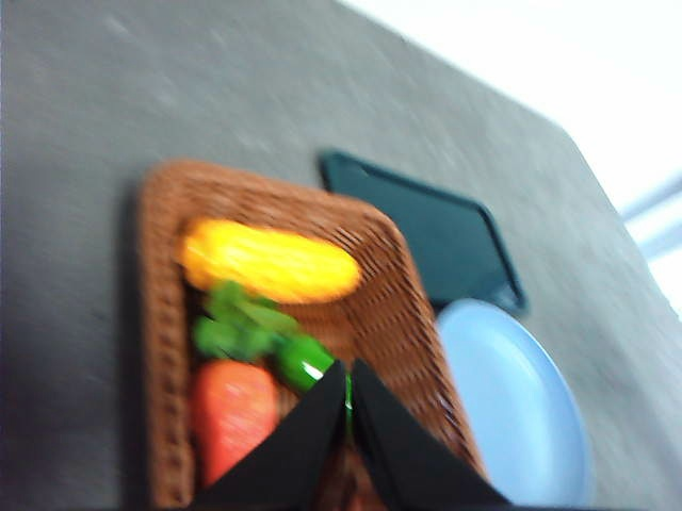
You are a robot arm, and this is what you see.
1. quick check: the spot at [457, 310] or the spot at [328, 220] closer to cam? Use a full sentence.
For the spot at [457, 310] versus the spot at [328, 220], closer to the camera is the spot at [328, 220].
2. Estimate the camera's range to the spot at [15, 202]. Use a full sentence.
From the lens, the spot at [15, 202] is about 11.0 in away.
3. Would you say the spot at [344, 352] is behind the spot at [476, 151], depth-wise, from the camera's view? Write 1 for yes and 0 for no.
0
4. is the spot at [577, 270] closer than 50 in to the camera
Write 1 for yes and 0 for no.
1
